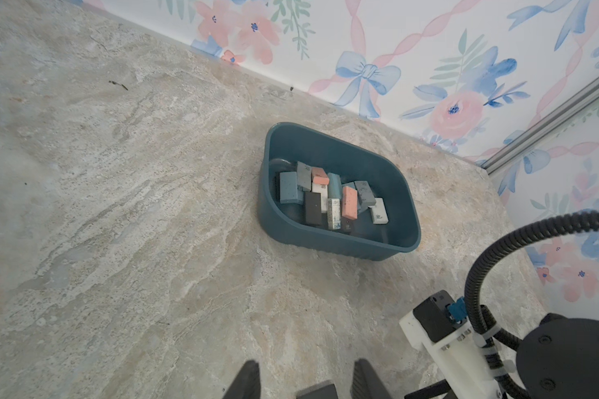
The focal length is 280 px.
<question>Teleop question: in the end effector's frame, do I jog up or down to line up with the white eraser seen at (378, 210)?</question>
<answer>It's down in the gripper's frame.</answer>
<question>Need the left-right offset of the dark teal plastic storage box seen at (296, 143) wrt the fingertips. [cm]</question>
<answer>2 centimeters left, more or less.</answer>
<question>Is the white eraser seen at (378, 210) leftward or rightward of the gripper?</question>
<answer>The white eraser seen at (378, 210)? right.</answer>
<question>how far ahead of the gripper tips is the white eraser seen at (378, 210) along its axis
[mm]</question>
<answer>I'd say 358 millimeters.</answer>
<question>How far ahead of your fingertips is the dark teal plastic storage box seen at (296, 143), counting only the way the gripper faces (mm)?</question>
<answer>Approximately 352 millimeters.</answer>
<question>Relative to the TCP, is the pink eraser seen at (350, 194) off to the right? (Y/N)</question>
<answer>Y</answer>
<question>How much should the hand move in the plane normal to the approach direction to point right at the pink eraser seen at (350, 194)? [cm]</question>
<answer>The gripper should go 6 centimeters right and 8 centimeters down.</answer>
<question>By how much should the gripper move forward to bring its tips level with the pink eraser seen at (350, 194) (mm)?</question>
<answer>Something like 326 millimeters.</answer>
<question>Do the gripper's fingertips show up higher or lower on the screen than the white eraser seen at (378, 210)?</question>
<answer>In the 2D image, the gripper's fingertips appear lower than the white eraser seen at (378, 210).</answer>
